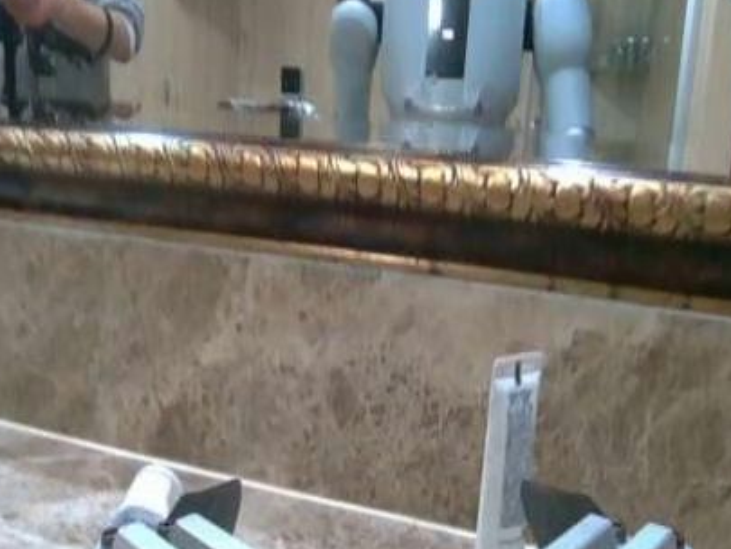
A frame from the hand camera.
Input: Work out how far pixel x=333, y=517 is from the camera's viewpoint. Reply in plain English.
Output: Pixel x=333, y=517 sits about 0.381m away.
Input: If I'm looking through this camera, how far away is pixel x=349, y=94? Reply in plain English.
Output: Pixel x=349, y=94 sits about 1.262m away.
Input: distance camera pixel x=168, y=241
Reply in plain English.
Output: That's 0.420m.
Input: How far do you reckon pixel x=486, y=134 is from pixel x=168, y=241? Reply in plain English.
Output: 0.839m or so.
Input: Could you figure out which of pixel x=318, y=521 and pixel x=260, y=58 is farther away? Reply in plain English.
Output: Pixel x=260, y=58 is deeper.
Input: Camera distance of pixel x=486, y=29? Reply in plain English.
Output: Pixel x=486, y=29 sits about 1.127m away.
